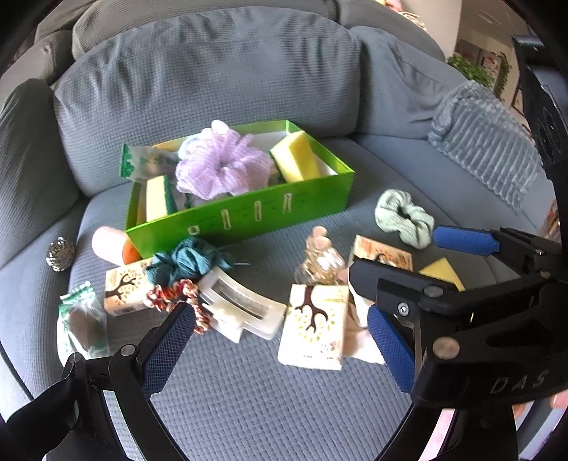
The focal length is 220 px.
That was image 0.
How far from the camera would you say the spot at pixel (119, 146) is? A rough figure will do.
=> 0.26 m
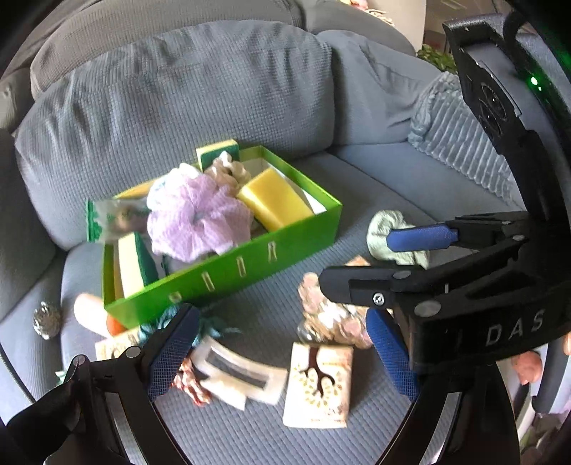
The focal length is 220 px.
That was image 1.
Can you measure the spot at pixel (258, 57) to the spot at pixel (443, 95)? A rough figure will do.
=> 0.71 m
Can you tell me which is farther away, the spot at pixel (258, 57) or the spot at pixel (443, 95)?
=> The spot at pixel (443, 95)
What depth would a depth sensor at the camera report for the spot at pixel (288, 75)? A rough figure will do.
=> 0.32 m
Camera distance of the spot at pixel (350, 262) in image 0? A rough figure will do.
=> 0.23 m
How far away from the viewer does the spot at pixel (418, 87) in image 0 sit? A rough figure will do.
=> 0.44 m
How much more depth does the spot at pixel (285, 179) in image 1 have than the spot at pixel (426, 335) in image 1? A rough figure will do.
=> 0.28 m
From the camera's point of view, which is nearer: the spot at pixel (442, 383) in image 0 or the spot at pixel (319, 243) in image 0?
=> The spot at pixel (442, 383) in image 0
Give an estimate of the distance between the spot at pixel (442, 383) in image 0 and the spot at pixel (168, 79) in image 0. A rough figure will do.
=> 0.42 m
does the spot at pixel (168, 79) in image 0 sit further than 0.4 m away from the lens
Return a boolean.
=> False
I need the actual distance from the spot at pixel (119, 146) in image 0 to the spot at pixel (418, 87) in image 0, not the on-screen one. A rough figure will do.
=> 0.77 m
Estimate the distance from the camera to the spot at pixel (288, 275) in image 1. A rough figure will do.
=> 0.26 m
